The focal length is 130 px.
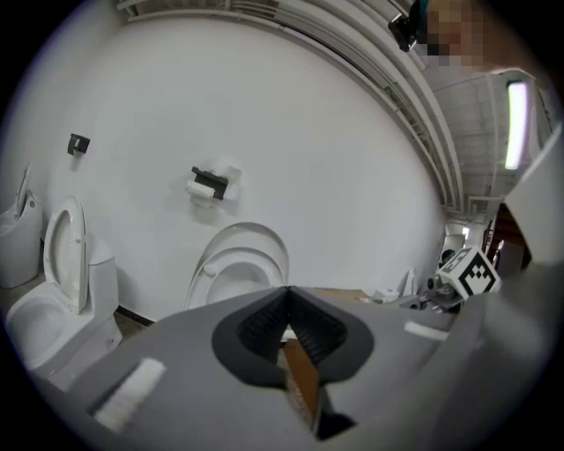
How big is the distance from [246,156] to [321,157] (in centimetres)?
45.0

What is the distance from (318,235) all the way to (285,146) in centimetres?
56.8

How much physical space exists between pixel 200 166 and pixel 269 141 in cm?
38.4

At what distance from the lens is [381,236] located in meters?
1.045

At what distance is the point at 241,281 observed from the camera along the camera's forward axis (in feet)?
1.616

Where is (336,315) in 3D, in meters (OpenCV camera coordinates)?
(0.030, 0.052, 0.063)

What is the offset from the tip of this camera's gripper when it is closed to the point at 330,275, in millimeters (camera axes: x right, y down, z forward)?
(327, 316, 790)

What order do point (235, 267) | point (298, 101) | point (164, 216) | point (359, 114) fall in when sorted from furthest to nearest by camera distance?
point (359, 114), point (298, 101), point (164, 216), point (235, 267)

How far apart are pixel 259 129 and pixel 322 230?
2.303 ft

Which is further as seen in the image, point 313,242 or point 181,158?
point 313,242

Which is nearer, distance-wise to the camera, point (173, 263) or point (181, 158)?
point (181, 158)

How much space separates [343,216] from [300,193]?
1.155ft

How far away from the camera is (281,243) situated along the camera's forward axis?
0.524m

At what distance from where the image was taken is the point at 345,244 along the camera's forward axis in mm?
905

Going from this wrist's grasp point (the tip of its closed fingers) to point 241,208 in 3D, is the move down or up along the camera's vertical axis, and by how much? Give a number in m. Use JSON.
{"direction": "up", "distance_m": 0.137}

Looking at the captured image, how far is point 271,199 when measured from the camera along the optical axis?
704 millimetres

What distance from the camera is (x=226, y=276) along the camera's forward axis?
0.473m

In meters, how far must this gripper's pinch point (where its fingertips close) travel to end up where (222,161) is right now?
0.613

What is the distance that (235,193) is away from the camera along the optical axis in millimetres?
602

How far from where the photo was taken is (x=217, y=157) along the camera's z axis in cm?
58.6

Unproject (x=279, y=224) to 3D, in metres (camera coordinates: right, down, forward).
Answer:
(-0.022, -0.002, 0.736)

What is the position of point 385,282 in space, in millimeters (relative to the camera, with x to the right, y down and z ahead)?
(1128, 643, 1193)

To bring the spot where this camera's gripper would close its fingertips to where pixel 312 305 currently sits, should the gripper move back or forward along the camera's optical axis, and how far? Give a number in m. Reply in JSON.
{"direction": "back", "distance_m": 0.030}

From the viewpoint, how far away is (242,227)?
48.5 centimetres

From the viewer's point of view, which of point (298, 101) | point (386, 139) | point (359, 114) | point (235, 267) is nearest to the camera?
point (235, 267)

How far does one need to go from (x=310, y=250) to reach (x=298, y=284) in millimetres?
246
